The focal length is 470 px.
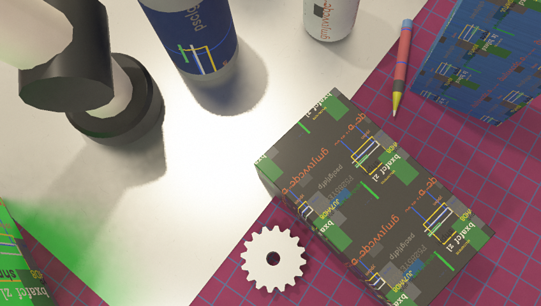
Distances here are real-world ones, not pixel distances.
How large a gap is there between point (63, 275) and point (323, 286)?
0.779 feet

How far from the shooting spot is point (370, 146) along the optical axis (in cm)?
38.1

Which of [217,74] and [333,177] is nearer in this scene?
[333,177]

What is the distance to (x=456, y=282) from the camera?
0.412m

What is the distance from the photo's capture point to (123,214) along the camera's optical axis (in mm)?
442

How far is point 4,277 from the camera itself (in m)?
0.371

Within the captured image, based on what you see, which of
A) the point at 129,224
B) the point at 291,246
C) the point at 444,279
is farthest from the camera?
the point at 129,224

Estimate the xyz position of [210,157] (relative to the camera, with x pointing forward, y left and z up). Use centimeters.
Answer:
(45.2, 5.7, -0.5)

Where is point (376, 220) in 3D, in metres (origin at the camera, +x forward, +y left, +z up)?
(0.366, -0.082, -0.053)

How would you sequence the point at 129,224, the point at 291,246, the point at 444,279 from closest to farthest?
the point at 444,279, the point at 291,246, the point at 129,224

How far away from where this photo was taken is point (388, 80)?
464 millimetres

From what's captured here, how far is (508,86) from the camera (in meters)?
0.377

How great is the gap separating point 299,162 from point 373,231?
0.079 m

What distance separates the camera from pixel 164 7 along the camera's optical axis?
346mm

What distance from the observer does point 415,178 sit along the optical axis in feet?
1.223

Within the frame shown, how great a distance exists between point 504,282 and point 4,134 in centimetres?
49.0

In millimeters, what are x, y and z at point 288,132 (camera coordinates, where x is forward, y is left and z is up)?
(388, -14, 17)

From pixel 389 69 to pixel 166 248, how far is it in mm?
276

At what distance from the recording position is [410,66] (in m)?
0.467

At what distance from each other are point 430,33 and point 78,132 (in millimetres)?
365

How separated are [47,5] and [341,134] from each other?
23.6 cm

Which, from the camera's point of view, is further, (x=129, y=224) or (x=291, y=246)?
(x=129, y=224)
